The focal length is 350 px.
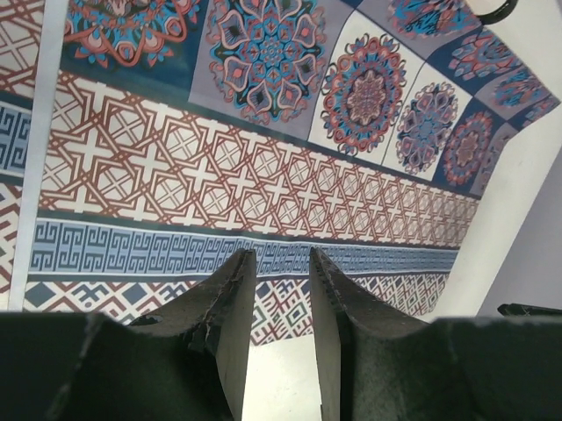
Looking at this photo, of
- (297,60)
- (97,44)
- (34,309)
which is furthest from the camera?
(297,60)

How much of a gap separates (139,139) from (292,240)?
0.174 m

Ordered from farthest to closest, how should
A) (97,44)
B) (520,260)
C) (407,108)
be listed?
(520,260) → (407,108) → (97,44)

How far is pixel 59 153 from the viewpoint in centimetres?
20.6

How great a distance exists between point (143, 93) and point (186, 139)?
0.135 ft

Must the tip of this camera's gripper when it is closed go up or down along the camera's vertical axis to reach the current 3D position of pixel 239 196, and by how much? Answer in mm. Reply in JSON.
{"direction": "up", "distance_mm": 32}

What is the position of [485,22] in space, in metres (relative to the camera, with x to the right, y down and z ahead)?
(0.191, -0.180, 0.320)

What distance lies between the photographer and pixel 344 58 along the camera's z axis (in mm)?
305

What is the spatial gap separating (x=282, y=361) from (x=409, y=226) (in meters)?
0.242

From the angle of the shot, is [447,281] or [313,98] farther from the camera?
[447,281]

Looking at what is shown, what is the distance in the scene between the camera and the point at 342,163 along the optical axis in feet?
1.145

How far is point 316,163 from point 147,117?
15.9 centimetres

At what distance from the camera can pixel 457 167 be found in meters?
0.487

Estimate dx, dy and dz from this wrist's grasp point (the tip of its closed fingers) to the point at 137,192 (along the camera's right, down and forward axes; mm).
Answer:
(-101, -33, 91)

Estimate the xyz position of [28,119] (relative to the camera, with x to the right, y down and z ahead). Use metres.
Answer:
(-0.143, -0.053, 0.192)

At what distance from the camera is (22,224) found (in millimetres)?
208

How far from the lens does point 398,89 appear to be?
0.359 m

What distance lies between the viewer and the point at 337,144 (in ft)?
1.102

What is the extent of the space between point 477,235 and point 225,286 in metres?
0.637

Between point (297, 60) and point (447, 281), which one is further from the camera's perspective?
point (447, 281)

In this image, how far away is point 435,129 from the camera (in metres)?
0.425

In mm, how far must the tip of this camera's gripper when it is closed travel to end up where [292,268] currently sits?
214

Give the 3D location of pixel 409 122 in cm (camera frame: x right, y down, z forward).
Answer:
(14.6, -10.4, 39.0)

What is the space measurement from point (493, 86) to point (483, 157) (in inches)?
5.35

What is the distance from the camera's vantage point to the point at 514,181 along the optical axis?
0.635m

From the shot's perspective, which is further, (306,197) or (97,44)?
(306,197)

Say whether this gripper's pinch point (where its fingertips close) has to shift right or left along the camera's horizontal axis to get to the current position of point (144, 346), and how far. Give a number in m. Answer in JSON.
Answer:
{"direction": "left", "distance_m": 0.018}
